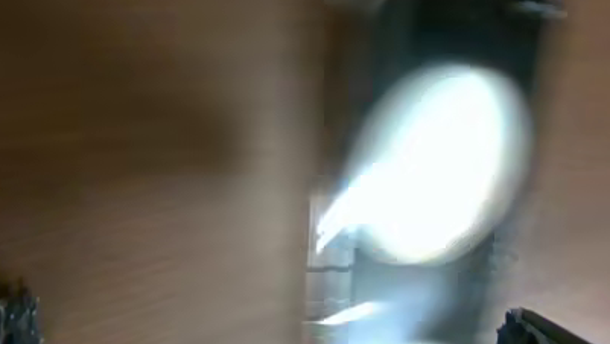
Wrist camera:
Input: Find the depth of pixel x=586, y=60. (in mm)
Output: That's 164 mm.
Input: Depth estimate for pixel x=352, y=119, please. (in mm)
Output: About 120 mm.
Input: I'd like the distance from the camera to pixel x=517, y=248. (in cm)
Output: Pixel x=517, y=248 sits about 18.0 cm away.
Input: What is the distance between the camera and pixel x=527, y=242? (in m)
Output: It's roughly 0.182 m from the lens.
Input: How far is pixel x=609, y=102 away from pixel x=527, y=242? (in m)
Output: 0.057 m or so.
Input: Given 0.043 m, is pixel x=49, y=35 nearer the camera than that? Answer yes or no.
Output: no
